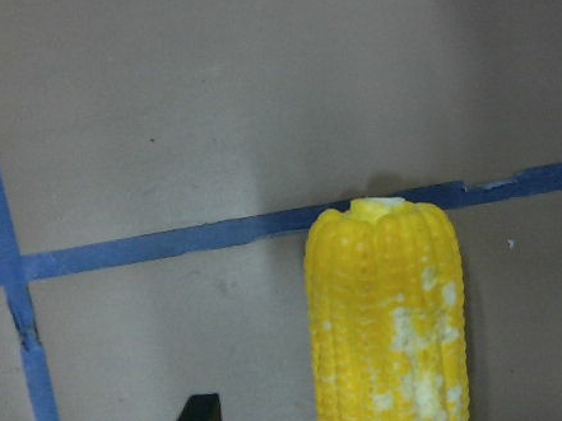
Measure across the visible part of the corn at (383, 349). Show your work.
Actual size ≈ 4.8 cm
Opposite edges: (312, 353), (463, 345)
Size in the image = √((463 - 312)² + (353 - 345)²) = 151 px
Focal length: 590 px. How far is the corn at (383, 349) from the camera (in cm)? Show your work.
Depth = focal length · actual size / size in the image = 590 · 4.8 / 151 = 18.8 cm
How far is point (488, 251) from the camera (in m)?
0.218
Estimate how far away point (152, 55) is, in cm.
21.6
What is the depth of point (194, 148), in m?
0.219
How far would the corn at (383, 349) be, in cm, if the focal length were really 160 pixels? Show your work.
Depth = focal length · actual size / size in the image = 160 · 4.8 / 151 = 5.1 cm
